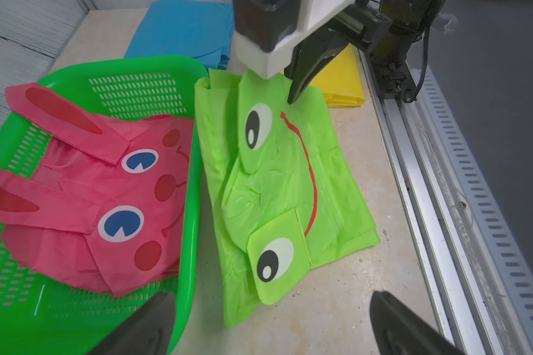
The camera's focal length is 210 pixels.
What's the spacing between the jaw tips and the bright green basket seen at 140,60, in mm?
359 mm.

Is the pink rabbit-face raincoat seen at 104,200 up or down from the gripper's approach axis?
Down.

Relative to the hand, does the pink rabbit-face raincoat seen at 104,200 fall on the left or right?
Left.

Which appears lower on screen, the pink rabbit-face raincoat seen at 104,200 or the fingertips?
The fingertips.

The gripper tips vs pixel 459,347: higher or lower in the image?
Higher.

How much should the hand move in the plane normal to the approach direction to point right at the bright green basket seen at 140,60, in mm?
187 mm to the left, 94 mm up.

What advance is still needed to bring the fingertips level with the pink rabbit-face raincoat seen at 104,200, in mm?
175 mm.

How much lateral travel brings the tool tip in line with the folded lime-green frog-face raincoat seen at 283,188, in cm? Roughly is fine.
2 cm to the right.

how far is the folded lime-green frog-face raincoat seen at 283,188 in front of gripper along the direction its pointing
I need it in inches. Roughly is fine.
5 in.

